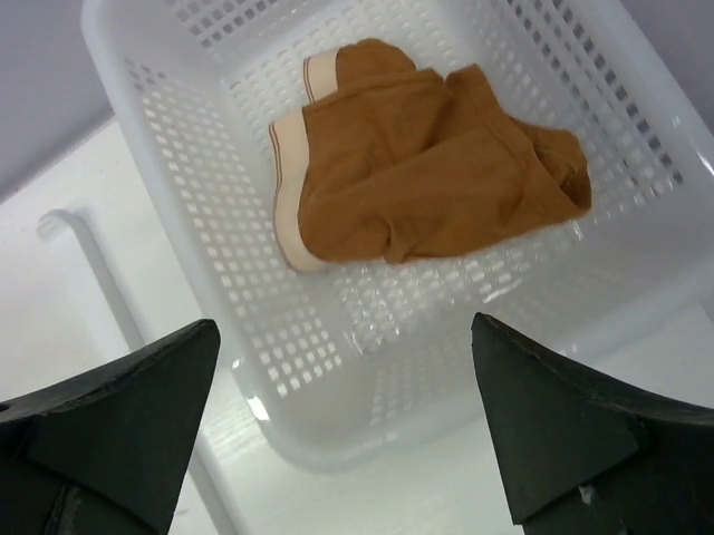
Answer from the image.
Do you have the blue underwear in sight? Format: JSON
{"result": false}
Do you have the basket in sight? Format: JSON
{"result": true}
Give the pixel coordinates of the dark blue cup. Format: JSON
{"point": null}
